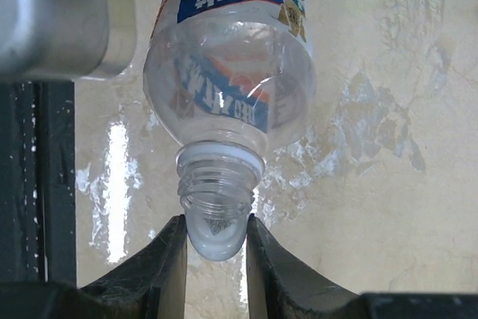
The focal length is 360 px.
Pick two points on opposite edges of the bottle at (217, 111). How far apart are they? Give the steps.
True size ≈ 6.0 cm
Edges: (160, 120), (312, 98)
Apparent size = √((312 − 160)² + (120 − 98)²) = 154 px
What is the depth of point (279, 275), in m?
0.085
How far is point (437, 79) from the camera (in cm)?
34.1
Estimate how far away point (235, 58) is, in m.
0.126
